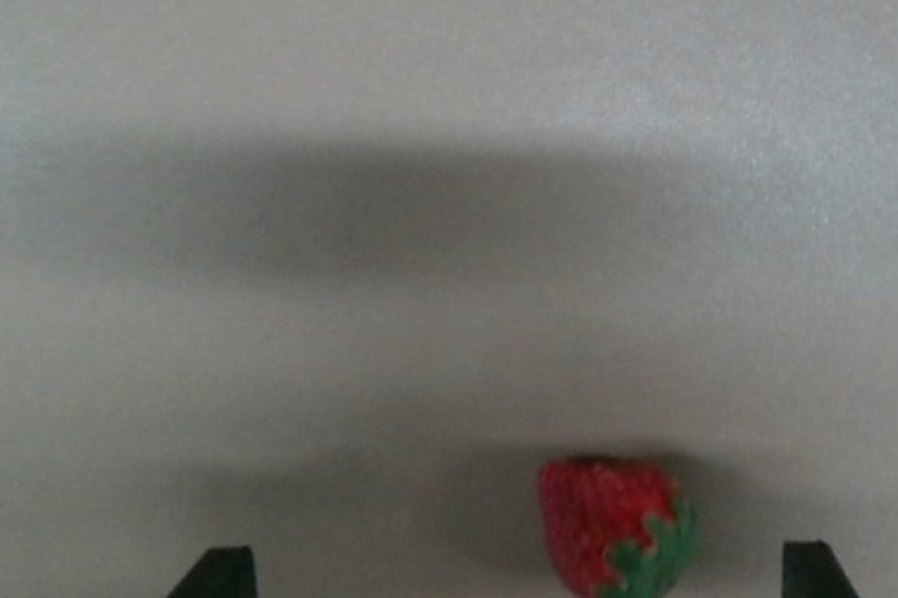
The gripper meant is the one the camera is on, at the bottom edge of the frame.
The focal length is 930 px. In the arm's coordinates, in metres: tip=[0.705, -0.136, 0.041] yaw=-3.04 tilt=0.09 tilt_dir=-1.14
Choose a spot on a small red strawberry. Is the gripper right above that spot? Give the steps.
Small red strawberry: pixel (620, 534)
Where the gripper would land: (536, 504)
Gap right in the picture ≈ 0.018 m
Gap up in the picture ≈ -0.003 m
Picture right, in the arm's axes = (cos(yaw), sin(yaw)) = (cos(-3.04), sin(-3.04)) = (-0.995, -0.101)
Picture up, in the arm's axes = (-sin(yaw), cos(yaw)) = (0.101, -0.995)
Move = gap right · picture right + gap up · picture up = 0.018 · (-0.995, -0.101) + (-0.003) · (0.101, -0.995) = (-0.018, 0.001) m
New position = tip + move = (0.705, -0.136) + (-0.018, 0.001) = (0.687, -0.135) m
Length of the move = √((-0.018)² + 0.001²) = 0.018 m
Lined up (within 0.02 m)? 0.018 < 0.02, so yes
